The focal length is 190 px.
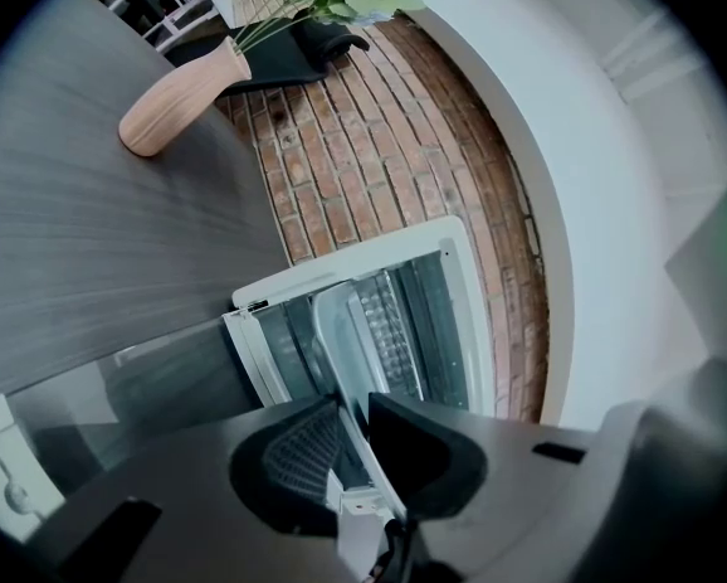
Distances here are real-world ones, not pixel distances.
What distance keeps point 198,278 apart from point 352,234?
13.64 inches

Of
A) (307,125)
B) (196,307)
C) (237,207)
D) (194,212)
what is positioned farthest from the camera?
(307,125)

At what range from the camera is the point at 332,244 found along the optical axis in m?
0.45

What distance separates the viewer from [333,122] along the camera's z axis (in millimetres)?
412

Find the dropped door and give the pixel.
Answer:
[171, 390]

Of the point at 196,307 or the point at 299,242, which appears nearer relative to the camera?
the point at 196,307

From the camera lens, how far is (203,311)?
153 mm

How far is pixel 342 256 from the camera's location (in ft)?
0.56

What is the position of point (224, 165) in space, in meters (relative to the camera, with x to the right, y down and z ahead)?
(-0.235, -0.221, 0.247)

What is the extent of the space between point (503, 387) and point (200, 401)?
759 millimetres

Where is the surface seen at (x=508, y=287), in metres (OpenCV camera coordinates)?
(0.416, -0.014, 0.478)

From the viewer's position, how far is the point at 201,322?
14.7 cm

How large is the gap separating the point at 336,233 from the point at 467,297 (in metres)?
0.35

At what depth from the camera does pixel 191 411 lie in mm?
101

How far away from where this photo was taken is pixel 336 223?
1.452 feet

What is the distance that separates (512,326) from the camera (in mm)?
492

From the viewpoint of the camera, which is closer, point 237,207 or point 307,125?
point 237,207

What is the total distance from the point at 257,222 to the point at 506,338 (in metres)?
0.71
